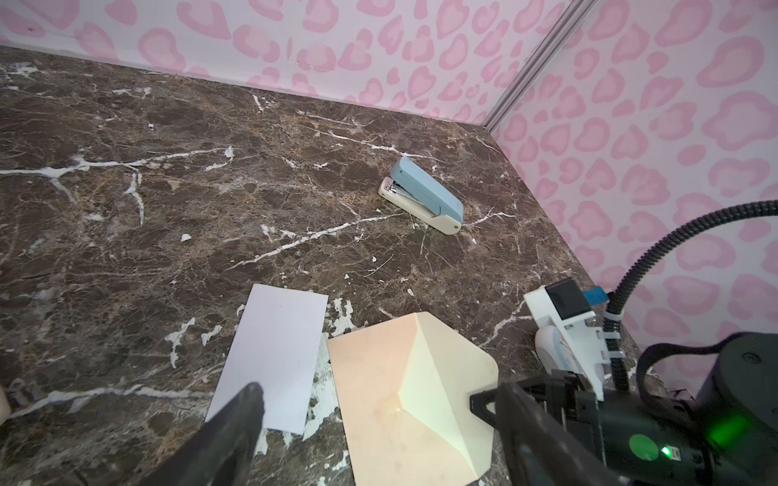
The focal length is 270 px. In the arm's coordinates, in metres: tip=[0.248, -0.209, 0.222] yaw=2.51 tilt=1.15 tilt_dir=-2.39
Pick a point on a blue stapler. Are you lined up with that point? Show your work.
Blue stapler: at (409, 188)
Spot straight below the gripper: (283, 439)
Error right in the picture: about 0.126 m
Error up in the picture: about 0.317 m
Picture right, in the arm's axes = (cos(yaw), sin(yaw)) = (cos(2.51), sin(2.51)) = (-0.807, 0.590)
Picture up, in the arm's axes = (-sin(yaw), cos(yaw)) = (-0.590, -0.807)
Move = error right * picture right + error up * picture up = 0.126 * (-0.807, 0.590) + 0.317 * (-0.590, -0.807) = (-0.289, -0.181) m
New position = tip + move = (0.248, -0.209) + (-0.289, -0.181) = (-0.041, -0.390) m
Length of the move = sqrt((-0.289)^2 + (-0.181)^2) = 0.341 m
Lined up (within 0.02 m)? 0.341 >= 0.02, so no
